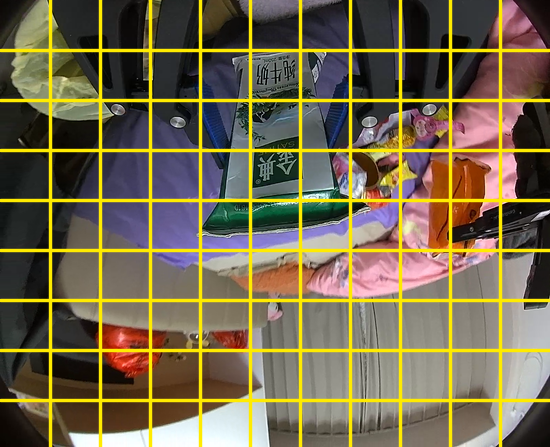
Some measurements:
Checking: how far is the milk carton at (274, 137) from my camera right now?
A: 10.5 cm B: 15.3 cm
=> A
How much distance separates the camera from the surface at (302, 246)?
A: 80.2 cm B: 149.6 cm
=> A
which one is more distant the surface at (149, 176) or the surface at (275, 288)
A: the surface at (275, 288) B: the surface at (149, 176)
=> A
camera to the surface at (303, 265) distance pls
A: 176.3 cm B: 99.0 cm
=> B
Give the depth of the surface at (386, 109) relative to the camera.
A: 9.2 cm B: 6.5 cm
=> B
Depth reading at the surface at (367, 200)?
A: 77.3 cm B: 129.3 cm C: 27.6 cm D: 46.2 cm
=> D
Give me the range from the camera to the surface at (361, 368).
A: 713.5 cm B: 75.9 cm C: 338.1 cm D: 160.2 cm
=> D
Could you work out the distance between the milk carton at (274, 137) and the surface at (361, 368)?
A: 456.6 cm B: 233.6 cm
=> B
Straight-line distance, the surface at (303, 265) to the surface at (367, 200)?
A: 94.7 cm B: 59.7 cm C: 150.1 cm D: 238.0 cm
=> B
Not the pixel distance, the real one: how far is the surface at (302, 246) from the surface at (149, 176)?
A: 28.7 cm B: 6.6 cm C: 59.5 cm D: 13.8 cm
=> C
